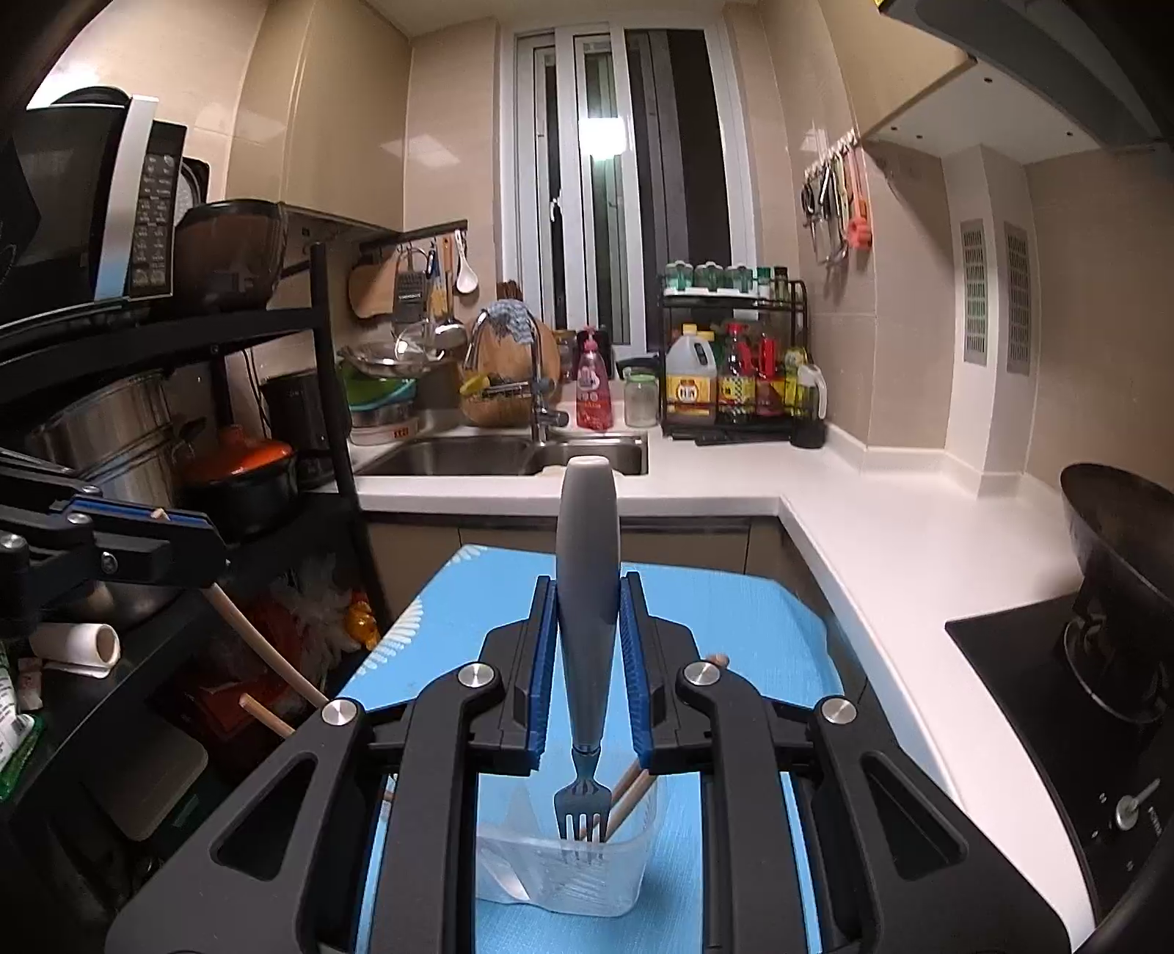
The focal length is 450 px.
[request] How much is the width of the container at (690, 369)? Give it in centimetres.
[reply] 12.8 cm
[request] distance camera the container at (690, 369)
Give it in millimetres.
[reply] 1069 mm
